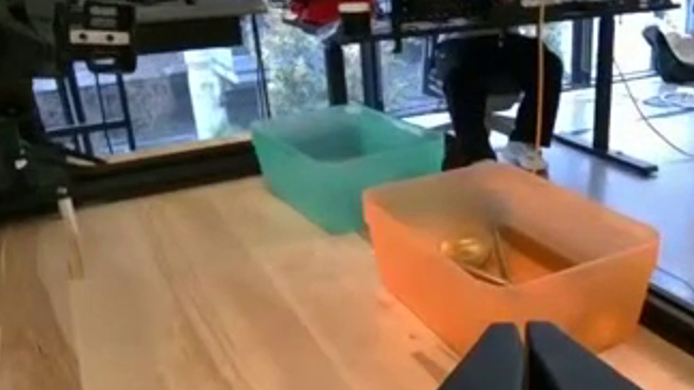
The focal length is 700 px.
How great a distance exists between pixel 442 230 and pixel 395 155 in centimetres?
10.2

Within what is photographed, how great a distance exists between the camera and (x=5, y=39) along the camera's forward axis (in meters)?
0.514

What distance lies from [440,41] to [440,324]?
285.1 cm

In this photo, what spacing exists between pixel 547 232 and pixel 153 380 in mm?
282

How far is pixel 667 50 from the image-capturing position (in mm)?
4554

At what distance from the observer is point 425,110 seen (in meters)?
3.945

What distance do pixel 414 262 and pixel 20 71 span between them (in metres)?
0.301

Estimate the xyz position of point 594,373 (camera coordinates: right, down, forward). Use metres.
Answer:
(0.030, 0.021, 0.079)

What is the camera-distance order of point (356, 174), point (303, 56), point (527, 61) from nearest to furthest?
point (356, 174) < point (527, 61) < point (303, 56)

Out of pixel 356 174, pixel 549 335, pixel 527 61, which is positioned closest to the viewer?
pixel 549 335

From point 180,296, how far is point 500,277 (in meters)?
0.232

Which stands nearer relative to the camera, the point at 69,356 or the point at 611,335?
the point at 611,335

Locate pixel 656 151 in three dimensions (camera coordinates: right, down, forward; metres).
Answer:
(1.604, -0.232, 3.426)

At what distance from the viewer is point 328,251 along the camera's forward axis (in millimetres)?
576

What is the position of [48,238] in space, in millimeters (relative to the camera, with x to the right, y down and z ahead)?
(-257, 40, 655)

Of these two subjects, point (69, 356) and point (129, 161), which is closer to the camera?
point (69, 356)

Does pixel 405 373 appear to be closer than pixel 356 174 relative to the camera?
Yes

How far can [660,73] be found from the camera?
15.222ft

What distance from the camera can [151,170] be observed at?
78.6 centimetres

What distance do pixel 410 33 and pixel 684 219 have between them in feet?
4.278

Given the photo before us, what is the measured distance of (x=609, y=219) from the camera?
0.433 meters

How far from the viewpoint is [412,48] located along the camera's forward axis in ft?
12.661

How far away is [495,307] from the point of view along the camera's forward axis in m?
0.357
